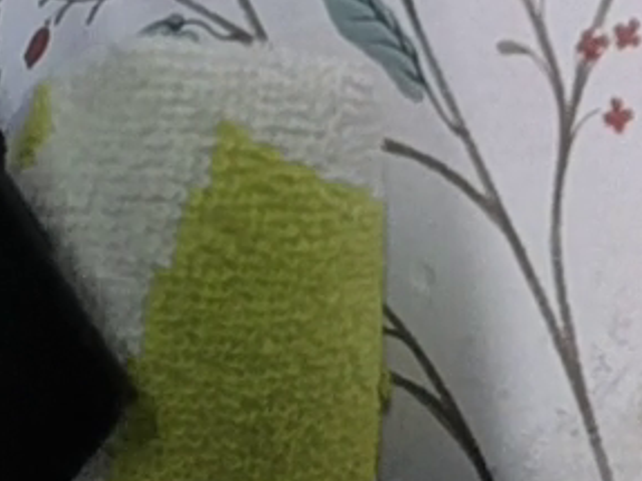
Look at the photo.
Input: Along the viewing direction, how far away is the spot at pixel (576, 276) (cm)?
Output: approximately 9.4 cm
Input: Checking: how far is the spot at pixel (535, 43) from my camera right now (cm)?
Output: approximately 9.7 cm
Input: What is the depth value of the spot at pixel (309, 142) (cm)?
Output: approximately 9.3 cm
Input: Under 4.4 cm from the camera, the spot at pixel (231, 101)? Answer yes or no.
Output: no
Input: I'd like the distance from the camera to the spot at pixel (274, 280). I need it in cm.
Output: approximately 8.9 cm
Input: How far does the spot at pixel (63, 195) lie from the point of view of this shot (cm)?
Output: approximately 8.6 cm
